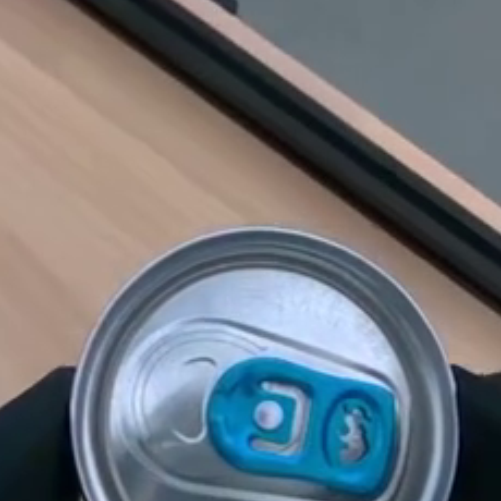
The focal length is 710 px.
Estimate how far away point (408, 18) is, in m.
1.336
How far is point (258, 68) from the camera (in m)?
0.287
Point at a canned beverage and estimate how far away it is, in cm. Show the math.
Pixel: (264, 406)
Opposite edges: (72, 426), (456, 426)
Size in pixels = 456 − 72 = 384 px
Physical size ≈ 5.0 cm
Distance = focal length × physical size ÷ size in pixels = 710 × 5.0 ÷ 384 = 9.2 cm
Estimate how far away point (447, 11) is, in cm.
134.9
